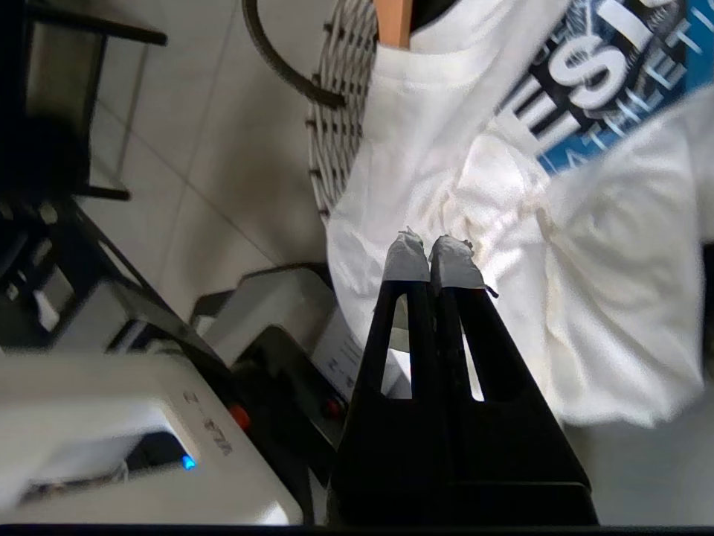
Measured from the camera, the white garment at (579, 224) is 26.7 cm away.
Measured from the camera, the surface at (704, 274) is 23.7 cm away.
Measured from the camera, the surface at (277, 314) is 59.9 cm away.
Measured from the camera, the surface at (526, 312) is 27.4 cm away.
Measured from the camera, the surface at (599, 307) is 25.2 cm away.
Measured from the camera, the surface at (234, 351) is 64.6 cm away.
